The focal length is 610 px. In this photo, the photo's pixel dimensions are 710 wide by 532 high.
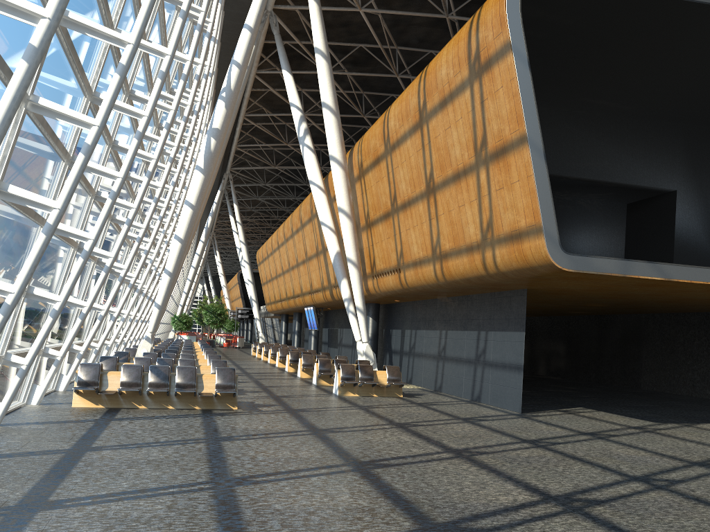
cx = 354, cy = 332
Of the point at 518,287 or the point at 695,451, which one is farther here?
the point at 518,287

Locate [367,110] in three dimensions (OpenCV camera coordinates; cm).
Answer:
(92, -1593, 4384)

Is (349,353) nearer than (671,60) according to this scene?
No

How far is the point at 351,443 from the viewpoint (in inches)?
379

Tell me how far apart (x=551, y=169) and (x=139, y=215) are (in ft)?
43.1

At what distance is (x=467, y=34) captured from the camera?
1196 cm

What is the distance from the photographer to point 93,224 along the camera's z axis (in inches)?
536

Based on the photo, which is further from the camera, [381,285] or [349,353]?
[349,353]

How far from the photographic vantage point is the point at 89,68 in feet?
31.4

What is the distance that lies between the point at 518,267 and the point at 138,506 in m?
8.62

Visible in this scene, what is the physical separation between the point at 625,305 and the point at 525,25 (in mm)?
10011

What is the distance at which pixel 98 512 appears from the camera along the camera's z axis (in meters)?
5.55

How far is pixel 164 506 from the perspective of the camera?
19.2 feet

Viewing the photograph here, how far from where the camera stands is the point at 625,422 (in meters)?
14.1

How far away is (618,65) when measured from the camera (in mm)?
14451

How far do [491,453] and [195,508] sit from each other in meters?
5.09

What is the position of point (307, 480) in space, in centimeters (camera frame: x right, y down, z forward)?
(-55, 173, 712)

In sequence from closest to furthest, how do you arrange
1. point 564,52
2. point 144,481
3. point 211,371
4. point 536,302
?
point 144,481 < point 564,52 < point 211,371 < point 536,302

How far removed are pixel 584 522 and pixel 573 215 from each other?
16139 millimetres

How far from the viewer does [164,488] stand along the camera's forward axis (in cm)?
649

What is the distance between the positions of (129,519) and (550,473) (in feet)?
17.6

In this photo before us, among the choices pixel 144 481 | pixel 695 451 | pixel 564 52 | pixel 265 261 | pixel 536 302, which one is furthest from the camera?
pixel 265 261

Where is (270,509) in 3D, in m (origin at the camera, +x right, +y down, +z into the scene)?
(-0.82, 1.71, 5.90)
